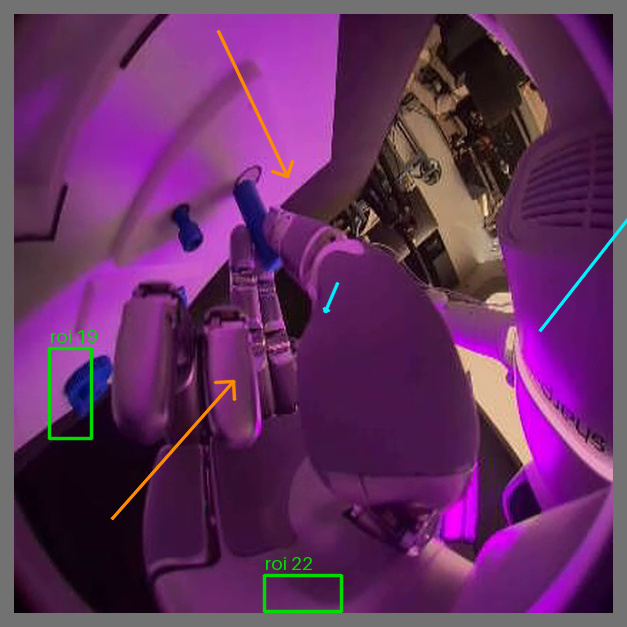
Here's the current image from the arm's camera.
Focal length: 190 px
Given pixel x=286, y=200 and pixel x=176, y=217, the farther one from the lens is pixel x=286, y=200.
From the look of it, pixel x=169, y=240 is 101 mm from the camera.
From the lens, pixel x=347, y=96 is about 116 mm away.
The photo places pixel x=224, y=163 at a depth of 89 mm.
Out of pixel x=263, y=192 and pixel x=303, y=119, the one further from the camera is pixel x=263, y=192.
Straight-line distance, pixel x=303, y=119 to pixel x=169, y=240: 116 mm.
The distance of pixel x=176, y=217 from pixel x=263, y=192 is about 86 mm.
